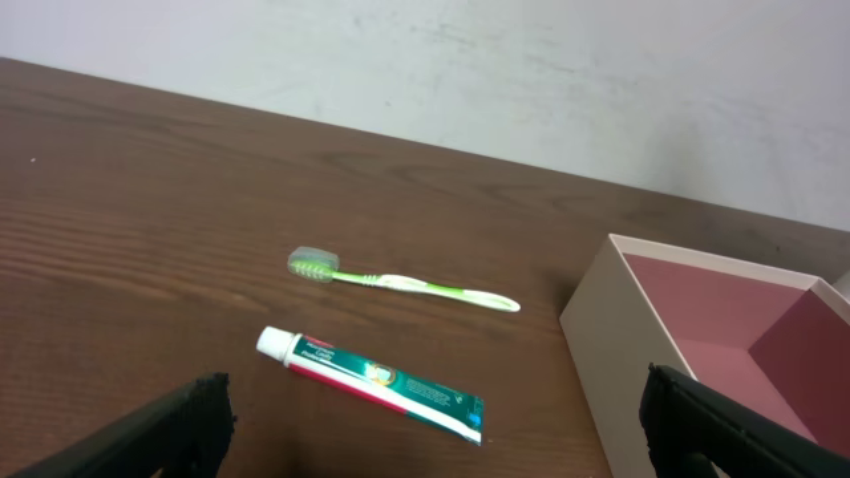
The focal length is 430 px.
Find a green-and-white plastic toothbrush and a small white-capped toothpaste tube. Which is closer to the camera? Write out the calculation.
Green-and-white plastic toothbrush: pixel (314, 263), depth ≈ 33.3 cm
Small white-capped toothpaste tube: pixel (426, 400), depth ≈ 25.8 cm
Depths: 25.8 < 33.3
Closer: small white-capped toothpaste tube
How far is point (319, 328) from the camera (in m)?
0.299
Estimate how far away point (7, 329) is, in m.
0.245
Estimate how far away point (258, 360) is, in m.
0.267
